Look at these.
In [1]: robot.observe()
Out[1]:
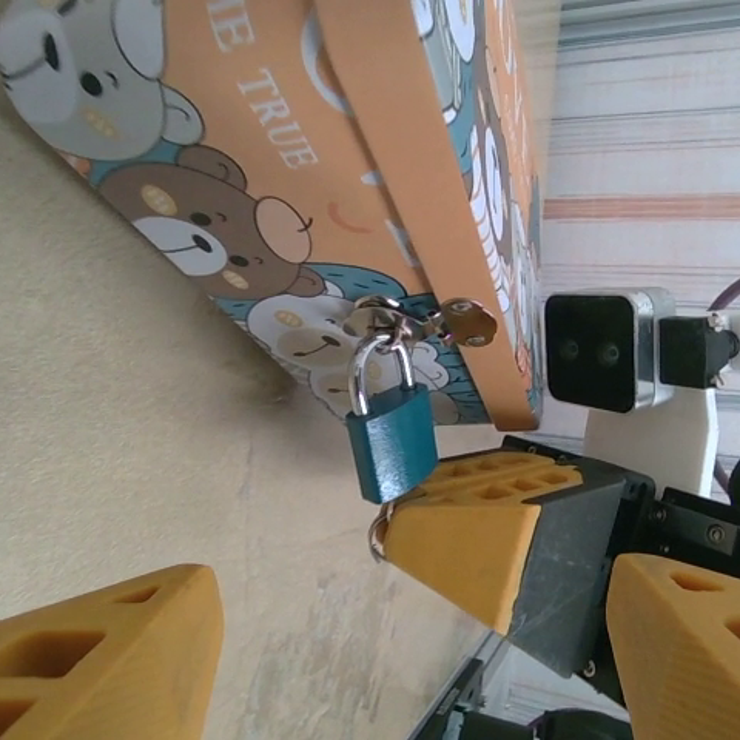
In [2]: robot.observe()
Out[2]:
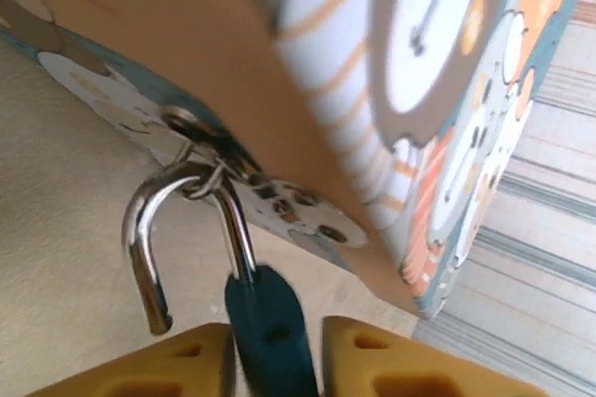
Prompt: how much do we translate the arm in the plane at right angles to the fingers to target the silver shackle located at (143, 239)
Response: It needs 0.022 meters to the left and 0.021 meters up.

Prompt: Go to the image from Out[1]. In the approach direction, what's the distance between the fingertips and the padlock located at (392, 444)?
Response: Roughly 0.059 meters ahead of the tips.

